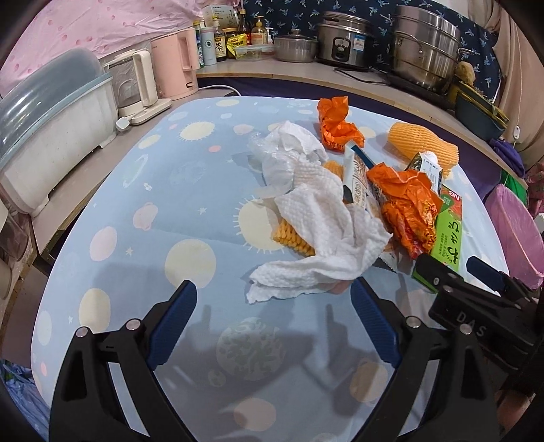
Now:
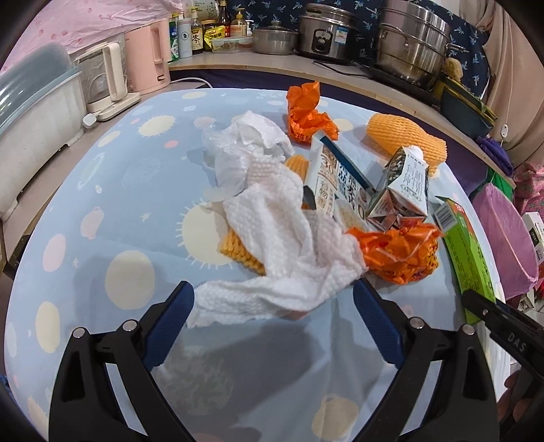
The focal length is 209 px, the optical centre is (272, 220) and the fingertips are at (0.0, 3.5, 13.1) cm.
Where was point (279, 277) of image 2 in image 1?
[326, 256]
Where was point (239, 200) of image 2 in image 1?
[290, 197]
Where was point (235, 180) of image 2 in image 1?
[284, 180]
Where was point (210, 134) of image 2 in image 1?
[257, 141]
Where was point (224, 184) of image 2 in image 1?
[274, 184]
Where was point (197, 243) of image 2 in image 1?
[253, 232]
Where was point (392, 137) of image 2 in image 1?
[410, 144]
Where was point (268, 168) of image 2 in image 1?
[313, 171]
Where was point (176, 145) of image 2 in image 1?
[220, 149]
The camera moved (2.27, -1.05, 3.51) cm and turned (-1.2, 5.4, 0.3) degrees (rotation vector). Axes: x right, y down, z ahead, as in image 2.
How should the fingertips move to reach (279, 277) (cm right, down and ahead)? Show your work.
In image 1: (326, 256)
Lens distortion: too large to triangulate
Depth: about 12.4 cm
Right of the camera = (x - centre x) * depth / focal length = (279 - 272) * 12.4 / 209 = 0.4 cm
Down from the camera = (y - centre y) * depth / focal length = (277 - 220) * 12.4 / 209 = 3.4 cm
From the fingertips = (right, down, depth) - fingertips = (0.4, 3.4, 12.4) - (0.0, 3.5, 13.1) = (0.4, -0.1, -0.7) cm
Between the fingers? yes
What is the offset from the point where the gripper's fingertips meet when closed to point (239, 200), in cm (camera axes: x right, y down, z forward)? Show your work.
In image 1: (290, 197)
Lens distortion: small
With the camera's turn undone = (290, 197) rotated by (1.2, -5.4, -0.3) degrees = (270, 193)
Disparity in x = 270 - 239 = 31 px
Pixels from centre = 270 - 272 = -2 px
Depth = (focal length * move right - pixels from centre * move ahead) / disparity = (209 * 2.27 - (-2) * 3.51) / 31 = (474.43 - (-7.02)) / 31 = 481.45 / 31 = 15.5 cm
Right of the camera = (x - centre x) * depth / focal length = (239 - 272) * 15.5 / 209 = -2.4 cm
Down from the camera = (y - centre y) * depth / focal length = (200 - 220) * 15.5 / 209 = -1.5 cm
From the fingertips = (right, down, depth) - fingertips = (-2.4, -1.5, 15.5) - (0.0, 3.5, 13.1) = (-2.4, -5.0, 2.4) cm
Between the fingers? no
